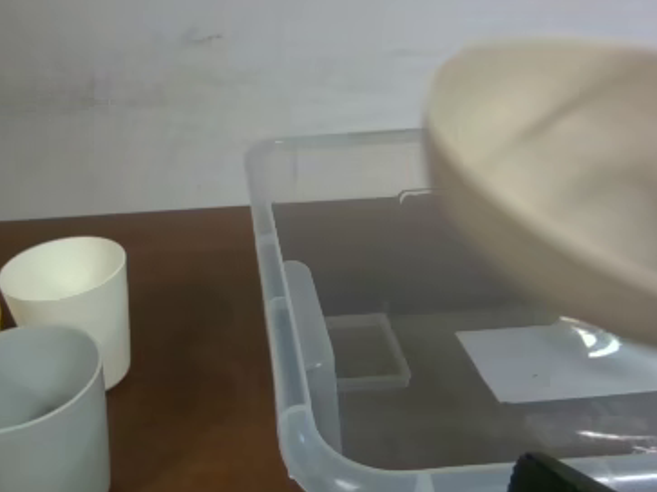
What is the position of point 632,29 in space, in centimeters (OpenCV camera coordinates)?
(27.7, -20.0, 60.6)

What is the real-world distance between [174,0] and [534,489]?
1.774 ft

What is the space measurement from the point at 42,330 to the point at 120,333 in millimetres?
74

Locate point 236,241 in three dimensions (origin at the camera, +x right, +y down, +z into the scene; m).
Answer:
(-0.089, -0.004, 0.552)

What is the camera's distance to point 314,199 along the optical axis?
15.09 inches

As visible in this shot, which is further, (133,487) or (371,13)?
(371,13)

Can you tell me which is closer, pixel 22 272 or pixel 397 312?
pixel 22 272

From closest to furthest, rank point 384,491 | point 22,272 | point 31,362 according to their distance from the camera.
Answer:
point 384,491
point 31,362
point 22,272

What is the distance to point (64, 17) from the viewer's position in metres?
0.53

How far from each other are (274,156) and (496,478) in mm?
249

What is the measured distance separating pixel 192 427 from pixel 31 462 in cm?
11.5

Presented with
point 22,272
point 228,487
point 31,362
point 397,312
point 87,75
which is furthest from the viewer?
point 87,75

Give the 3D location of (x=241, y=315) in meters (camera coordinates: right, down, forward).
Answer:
(-0.067, 0.053, 0.440)

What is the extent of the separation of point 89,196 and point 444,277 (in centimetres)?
38.6

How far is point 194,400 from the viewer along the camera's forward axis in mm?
354

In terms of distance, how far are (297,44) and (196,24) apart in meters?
0.10

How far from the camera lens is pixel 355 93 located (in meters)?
0.59

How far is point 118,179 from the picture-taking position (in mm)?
600

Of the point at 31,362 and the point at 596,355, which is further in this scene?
the point at 596,355

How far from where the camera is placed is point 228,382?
37.1 cm

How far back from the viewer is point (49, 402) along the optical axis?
0.922 feet

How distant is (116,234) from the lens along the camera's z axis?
1.861 feet

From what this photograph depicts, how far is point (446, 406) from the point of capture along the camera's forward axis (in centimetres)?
35.3
